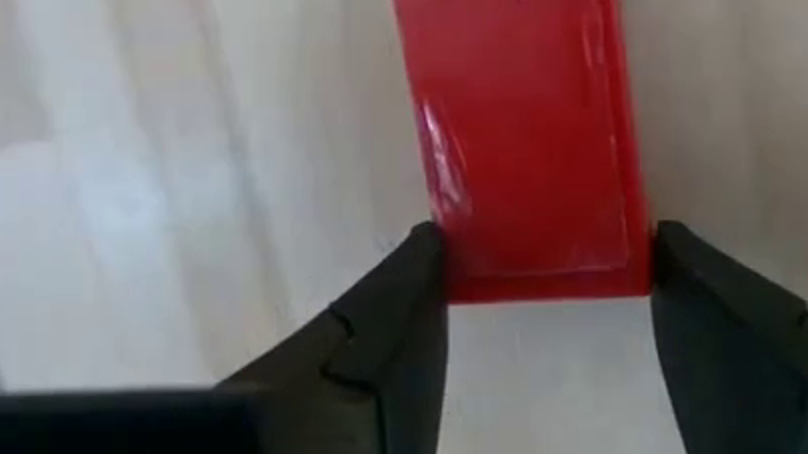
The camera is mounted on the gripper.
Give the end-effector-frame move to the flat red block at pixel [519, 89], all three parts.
0.7 cm left; 3.1 cm up; 0.9 cm back
